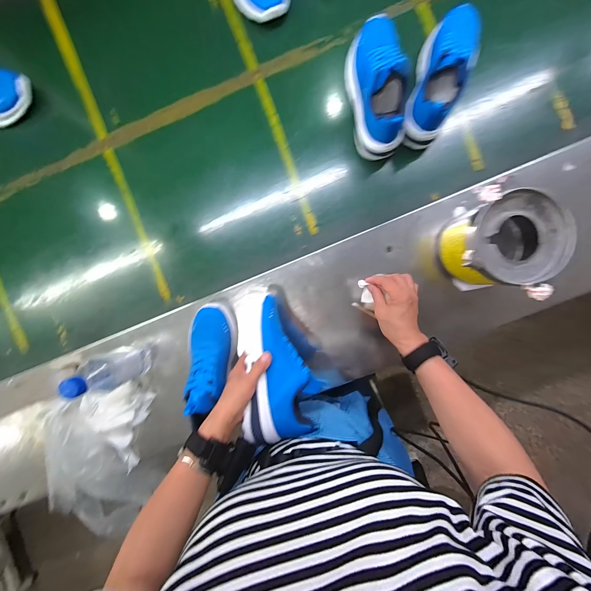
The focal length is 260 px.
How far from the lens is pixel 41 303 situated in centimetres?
55.3

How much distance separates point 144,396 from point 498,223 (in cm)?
70.8

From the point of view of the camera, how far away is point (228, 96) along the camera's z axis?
1.758 feet

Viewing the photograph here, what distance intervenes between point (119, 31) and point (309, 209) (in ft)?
1.679

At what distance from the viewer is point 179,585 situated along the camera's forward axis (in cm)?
20.2

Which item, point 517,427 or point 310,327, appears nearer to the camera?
point 310,327

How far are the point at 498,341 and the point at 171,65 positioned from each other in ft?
5.259

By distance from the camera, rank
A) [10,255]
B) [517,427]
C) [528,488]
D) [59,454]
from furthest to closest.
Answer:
[517,427]
[10,255]
[59,454]
[528,488]

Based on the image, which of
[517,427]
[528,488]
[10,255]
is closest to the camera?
[528,488]

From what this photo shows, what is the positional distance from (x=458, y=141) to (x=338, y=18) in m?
0.342

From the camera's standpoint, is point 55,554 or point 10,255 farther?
point 55,554

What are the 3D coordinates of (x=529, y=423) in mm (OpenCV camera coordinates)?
(1068, 585, 1189)

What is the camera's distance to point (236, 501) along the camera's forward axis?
0.260 m

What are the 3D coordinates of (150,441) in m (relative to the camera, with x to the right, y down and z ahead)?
(-0.308, 0.310, 0.554)

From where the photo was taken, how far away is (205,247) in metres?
0.544

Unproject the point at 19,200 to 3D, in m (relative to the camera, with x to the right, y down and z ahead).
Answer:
(-0.571, -0.196, 0.540)

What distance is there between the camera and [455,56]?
40.7cm

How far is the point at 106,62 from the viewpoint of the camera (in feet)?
1.714

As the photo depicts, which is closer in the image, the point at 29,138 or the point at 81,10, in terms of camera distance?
the point at 81,10

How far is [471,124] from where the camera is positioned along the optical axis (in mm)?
505

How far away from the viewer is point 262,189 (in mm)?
575

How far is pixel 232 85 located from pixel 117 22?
0.809ft

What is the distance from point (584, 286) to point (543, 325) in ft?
3.093
